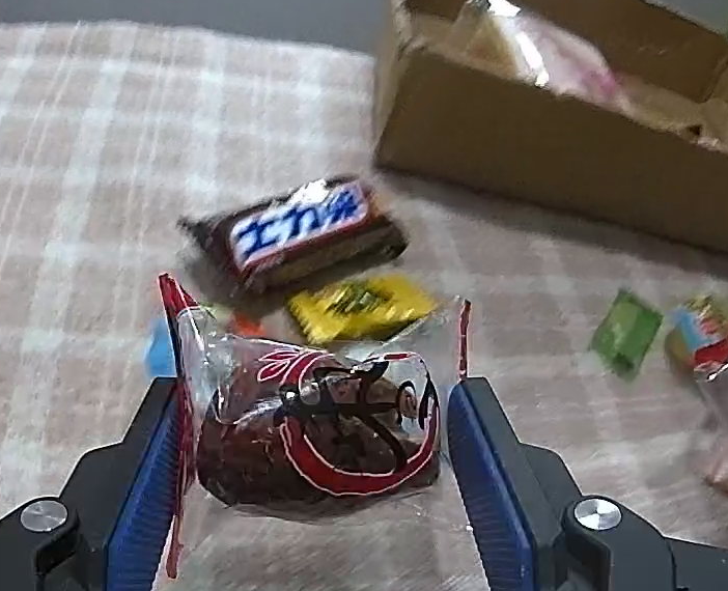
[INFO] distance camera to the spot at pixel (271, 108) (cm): 28
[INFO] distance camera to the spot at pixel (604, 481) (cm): 20
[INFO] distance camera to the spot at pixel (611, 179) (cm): 27
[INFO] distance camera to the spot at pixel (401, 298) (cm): 22
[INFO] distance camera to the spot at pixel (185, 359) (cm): 12
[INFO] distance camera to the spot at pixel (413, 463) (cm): 11
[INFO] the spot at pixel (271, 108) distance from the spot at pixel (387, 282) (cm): 11
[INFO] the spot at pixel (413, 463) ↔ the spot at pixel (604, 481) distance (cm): 12
